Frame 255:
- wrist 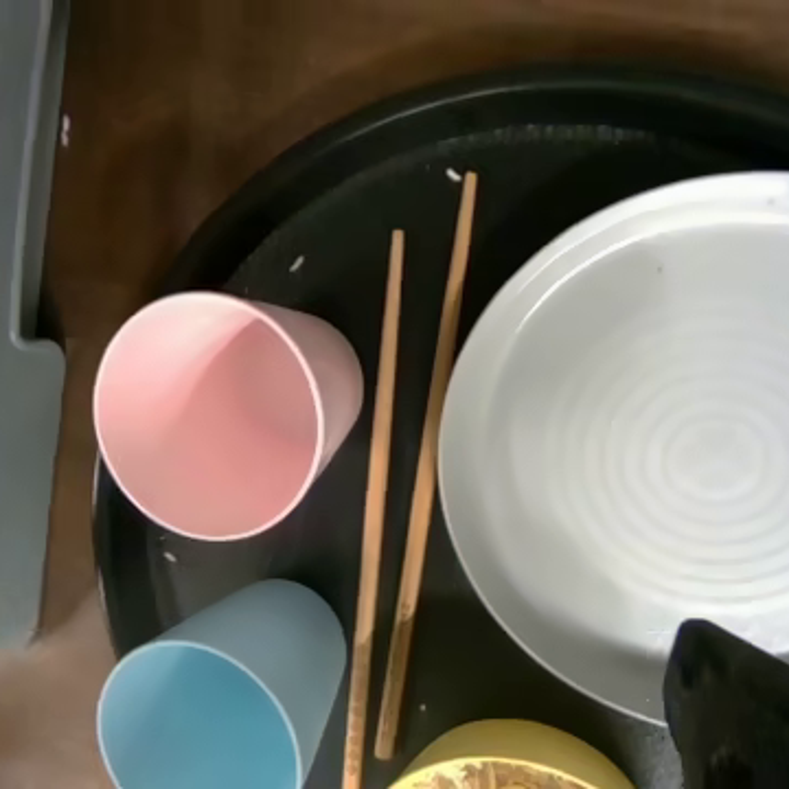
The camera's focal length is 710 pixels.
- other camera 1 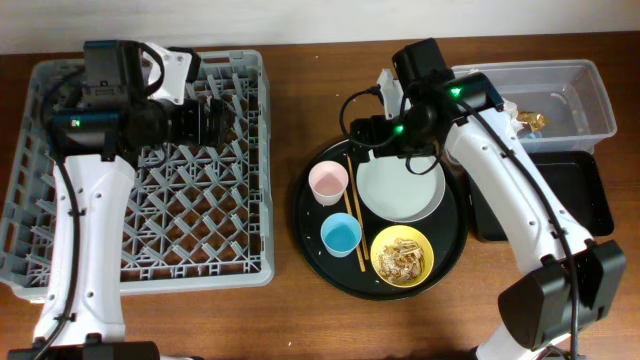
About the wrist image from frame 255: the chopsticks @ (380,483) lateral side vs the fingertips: right
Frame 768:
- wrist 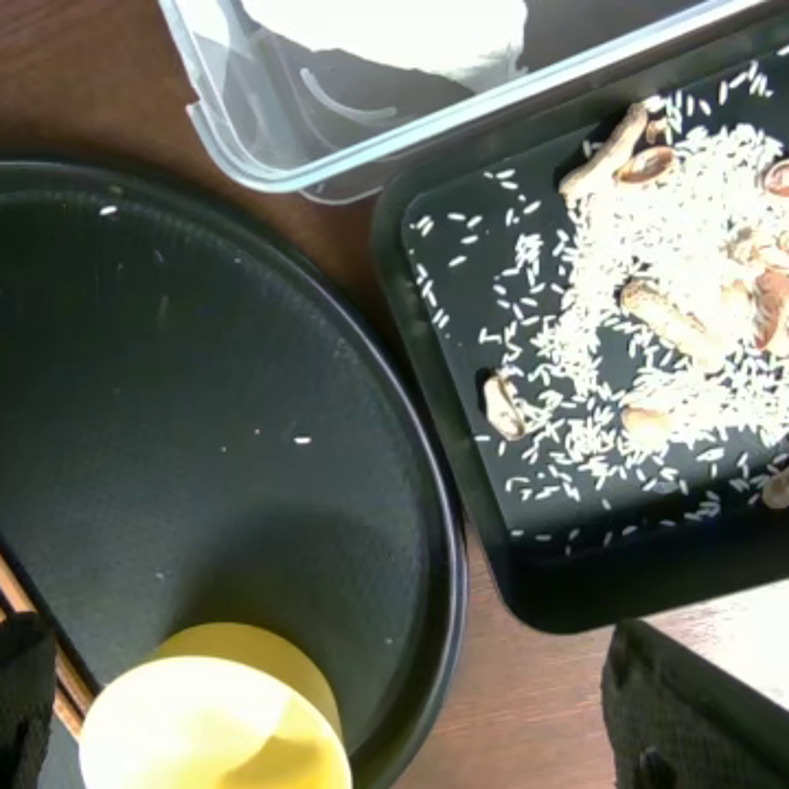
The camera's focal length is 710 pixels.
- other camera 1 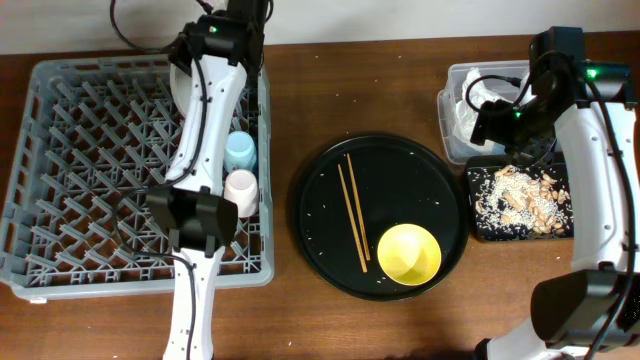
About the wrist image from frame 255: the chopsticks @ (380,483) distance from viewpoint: 11.3 inches
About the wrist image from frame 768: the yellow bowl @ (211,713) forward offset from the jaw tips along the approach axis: 7.1 inches
